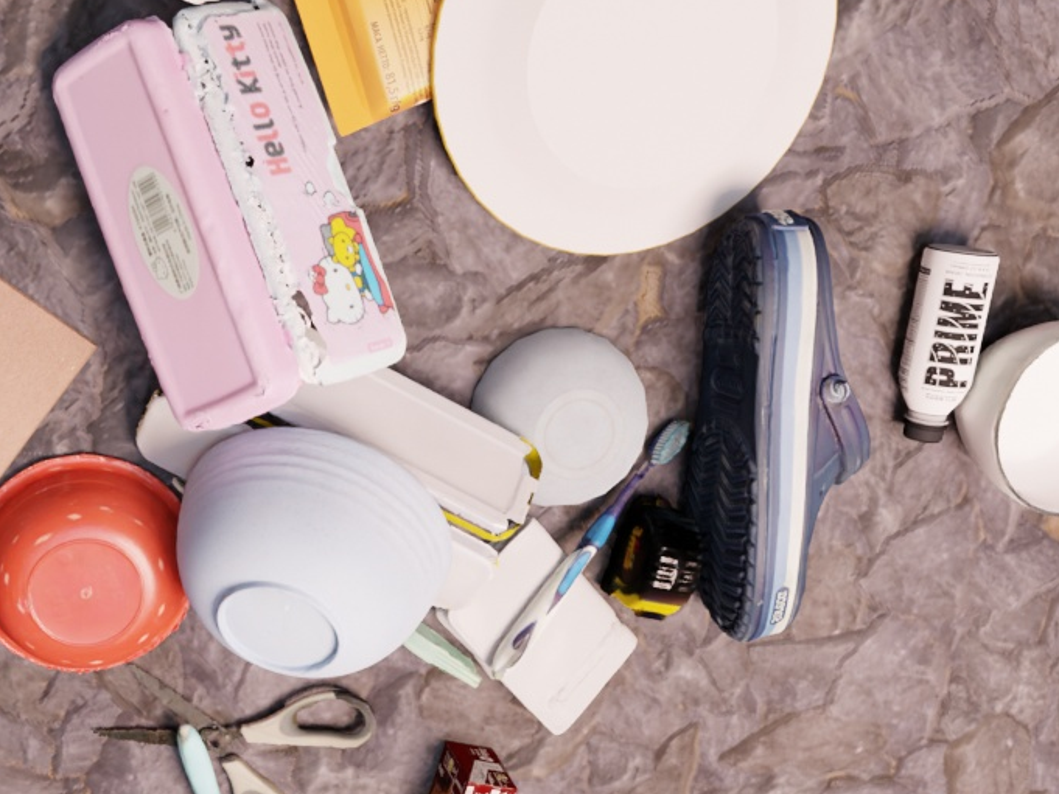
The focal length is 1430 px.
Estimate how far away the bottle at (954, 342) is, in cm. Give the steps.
Edges: (961, 245), (922, 442)
True span across the line of sight ≈ 11.9 cm
Apparent span = √((961 - 922)² + (442 - 245)²) = 201 px
Depth = focal length × true span / apparent span = 1430 × 11.9 / 201 = 84.7 cm
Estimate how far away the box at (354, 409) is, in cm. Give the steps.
Edges: (152, 393), (494, 561)
True span across the line of sight ≈ 21.0 cm
Apparent span = √((494 - 152)² + (561 - 393)²) = 381 px
Depth = focal length × true span / apparent span = 1430 × 21.0 / 381 = 78.8 cm
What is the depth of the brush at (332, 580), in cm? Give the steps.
Edges: (176, 553), (452, 553)
True span across the line of sight ≈ 15.9 cm
Apparent span = 452 - 176 = 276 px
Depth = focal length × true span / apparent span = 1430 × 15.9 / 276 = 82.4 cm
